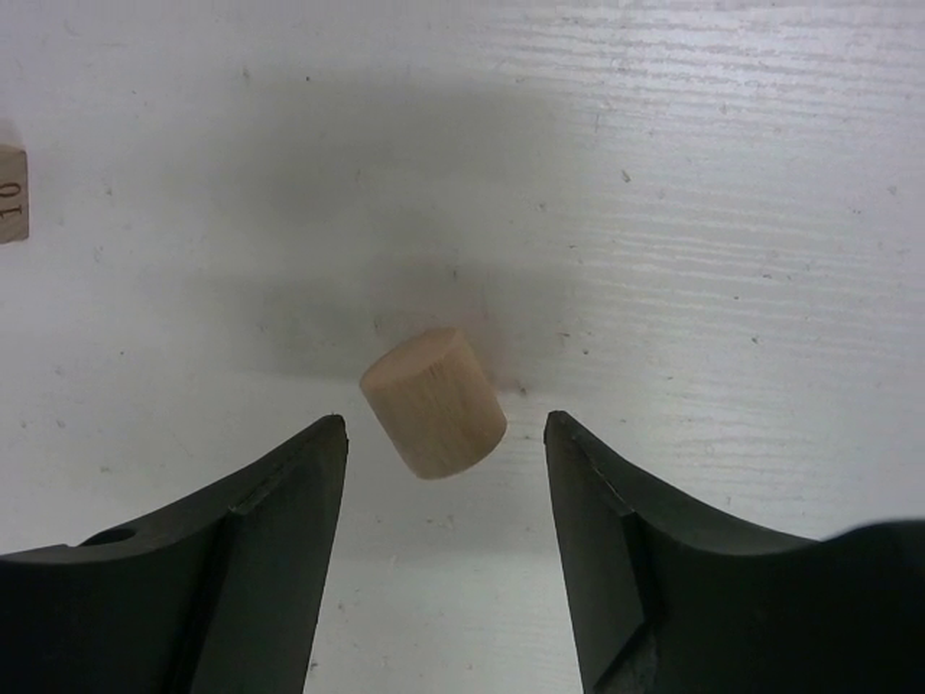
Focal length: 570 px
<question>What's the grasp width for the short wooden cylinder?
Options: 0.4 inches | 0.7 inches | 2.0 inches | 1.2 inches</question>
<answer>1.2 inches</answer>
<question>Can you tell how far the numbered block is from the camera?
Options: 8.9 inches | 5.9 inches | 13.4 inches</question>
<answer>5.9 inches</answer>
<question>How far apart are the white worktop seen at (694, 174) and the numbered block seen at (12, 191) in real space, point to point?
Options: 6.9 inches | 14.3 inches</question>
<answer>6.9 inches</answer>
